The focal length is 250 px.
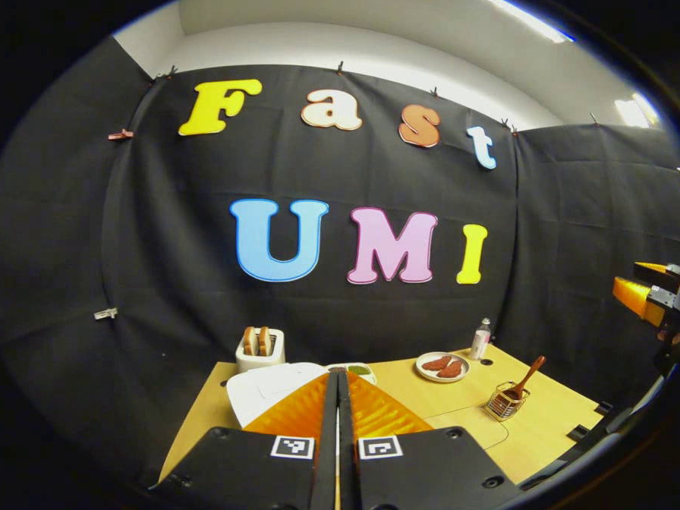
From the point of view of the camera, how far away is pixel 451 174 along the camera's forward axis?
94.0 centimetres

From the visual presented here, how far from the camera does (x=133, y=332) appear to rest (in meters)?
0.64

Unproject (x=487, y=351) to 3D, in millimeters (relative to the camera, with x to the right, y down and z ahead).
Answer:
(667, 479, 865)

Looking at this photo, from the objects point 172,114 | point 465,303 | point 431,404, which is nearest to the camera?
point 431,404

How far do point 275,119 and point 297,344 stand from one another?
37.63 inches

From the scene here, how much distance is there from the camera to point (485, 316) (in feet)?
3.48

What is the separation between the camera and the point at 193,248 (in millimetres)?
722

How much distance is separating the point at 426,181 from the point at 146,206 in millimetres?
1082

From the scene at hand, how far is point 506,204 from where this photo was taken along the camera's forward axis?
41.49 inches

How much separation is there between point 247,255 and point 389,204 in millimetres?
554

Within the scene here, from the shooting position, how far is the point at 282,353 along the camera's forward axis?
643mm

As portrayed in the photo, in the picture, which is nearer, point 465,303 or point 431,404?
point 431,404

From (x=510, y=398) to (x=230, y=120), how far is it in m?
1.33

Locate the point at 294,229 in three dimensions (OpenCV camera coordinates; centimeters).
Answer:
(-15.2, -9.8, 80.6)

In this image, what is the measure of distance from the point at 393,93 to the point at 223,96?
27.95 inches

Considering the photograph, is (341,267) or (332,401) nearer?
(332,401)

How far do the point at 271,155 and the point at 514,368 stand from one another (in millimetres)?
1290

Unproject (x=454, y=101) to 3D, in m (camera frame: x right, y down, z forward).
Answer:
(0.594, -0.903, 0.913)

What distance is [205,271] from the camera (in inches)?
29.17

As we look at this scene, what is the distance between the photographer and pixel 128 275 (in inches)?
25.50

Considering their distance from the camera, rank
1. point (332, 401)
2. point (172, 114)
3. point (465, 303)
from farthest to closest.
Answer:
point (465, 303), point (172, 114), point (332, 401)

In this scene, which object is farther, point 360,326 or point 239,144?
point 360,326

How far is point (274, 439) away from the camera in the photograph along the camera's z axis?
0.06 meters
